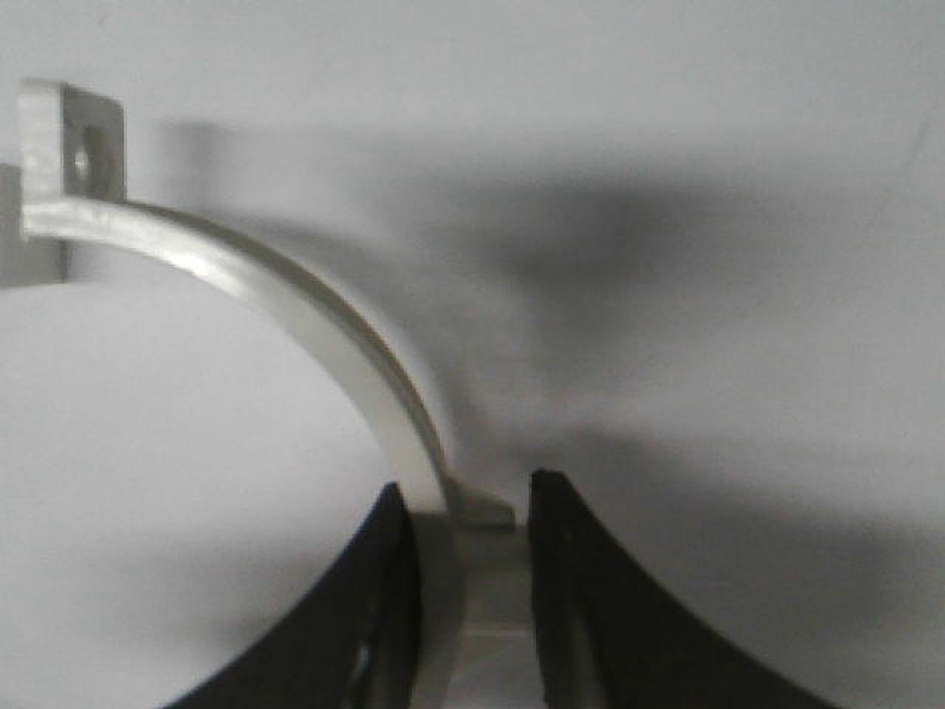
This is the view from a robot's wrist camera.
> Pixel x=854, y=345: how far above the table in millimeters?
It's 0 millimetres up.
